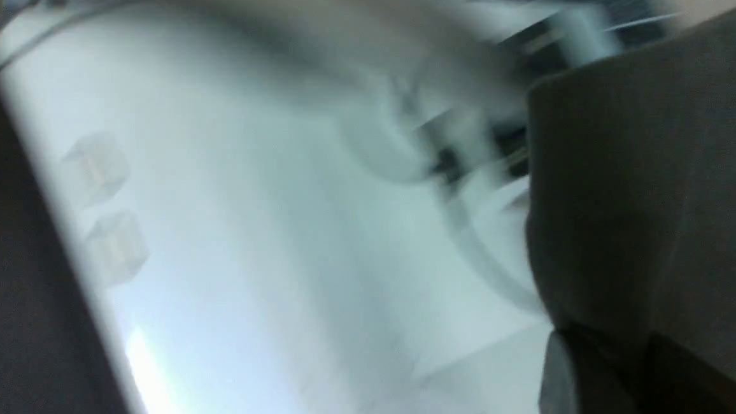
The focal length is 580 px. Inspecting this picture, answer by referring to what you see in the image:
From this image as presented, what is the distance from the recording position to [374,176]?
1.384ft

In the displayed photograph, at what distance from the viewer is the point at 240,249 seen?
1.429 feet

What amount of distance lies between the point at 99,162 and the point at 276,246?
6.56 inches

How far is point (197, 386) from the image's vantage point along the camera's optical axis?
446 mm

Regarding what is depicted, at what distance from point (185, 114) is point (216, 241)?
9.8 centimetres

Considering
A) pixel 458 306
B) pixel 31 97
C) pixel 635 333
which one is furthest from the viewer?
pixel 31 97

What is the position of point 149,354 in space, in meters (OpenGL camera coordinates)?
(-0.173, -0.117, -0.465)

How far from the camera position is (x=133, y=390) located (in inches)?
18.40

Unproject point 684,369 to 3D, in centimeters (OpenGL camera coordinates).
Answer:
(4.9, -2.5, -8.7)

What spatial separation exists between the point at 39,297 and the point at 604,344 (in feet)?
1.729

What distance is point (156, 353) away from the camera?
46.1 centimetres

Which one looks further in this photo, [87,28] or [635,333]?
[87,28]

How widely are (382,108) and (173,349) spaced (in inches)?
9.73

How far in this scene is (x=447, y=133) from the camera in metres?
0.396

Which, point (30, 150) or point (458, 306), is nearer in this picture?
point (458, 306)

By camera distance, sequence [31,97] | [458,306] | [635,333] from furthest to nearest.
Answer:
1. [31,97]
2. [458,306]
3. [635,333]

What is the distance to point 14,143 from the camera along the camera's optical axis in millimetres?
521

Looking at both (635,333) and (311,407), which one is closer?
(635,333)

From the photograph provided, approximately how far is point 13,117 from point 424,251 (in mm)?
382

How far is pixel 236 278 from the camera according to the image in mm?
437

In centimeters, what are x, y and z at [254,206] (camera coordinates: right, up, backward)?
(-8.4, 0.0, -43.2)

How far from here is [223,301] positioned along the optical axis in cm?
44.0

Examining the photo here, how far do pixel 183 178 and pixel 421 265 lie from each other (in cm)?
19.1
